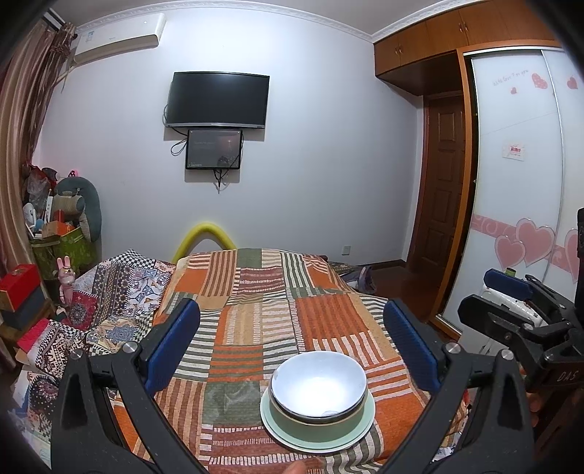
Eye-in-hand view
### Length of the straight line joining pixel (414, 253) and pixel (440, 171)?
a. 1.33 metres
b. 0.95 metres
b

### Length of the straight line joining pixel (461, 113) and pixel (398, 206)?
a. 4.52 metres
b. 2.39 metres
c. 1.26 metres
c

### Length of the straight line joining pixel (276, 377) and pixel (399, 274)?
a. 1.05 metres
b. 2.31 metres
b

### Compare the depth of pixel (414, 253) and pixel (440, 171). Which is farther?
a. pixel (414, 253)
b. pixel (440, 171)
a

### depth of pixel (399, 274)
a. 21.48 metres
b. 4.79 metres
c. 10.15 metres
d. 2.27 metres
d

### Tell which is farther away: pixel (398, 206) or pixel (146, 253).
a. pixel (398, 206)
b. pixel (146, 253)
a

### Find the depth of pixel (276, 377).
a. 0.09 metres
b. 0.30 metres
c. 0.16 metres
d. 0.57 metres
b

